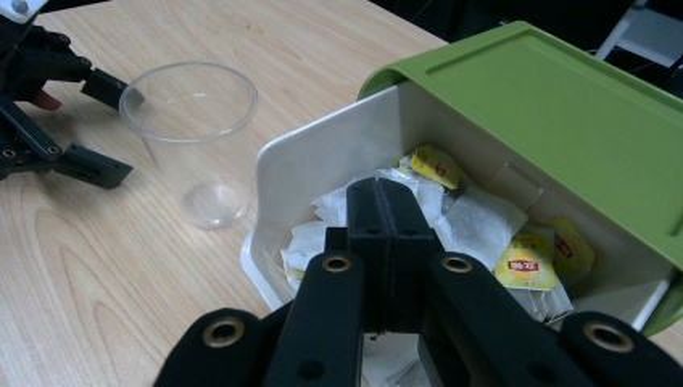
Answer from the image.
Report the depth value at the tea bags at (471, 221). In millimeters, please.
Approx. 189 millimeters.
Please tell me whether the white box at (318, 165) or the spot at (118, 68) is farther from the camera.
The spot at (118, 68).
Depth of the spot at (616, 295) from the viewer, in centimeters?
Approx. 14.9 centimeters.
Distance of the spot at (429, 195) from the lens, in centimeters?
Approx. 20.0 centimeters.
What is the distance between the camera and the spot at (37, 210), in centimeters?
Approx. 23.7 centimeters.
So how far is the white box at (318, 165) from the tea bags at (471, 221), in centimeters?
Approx. 8.8 centimeters.
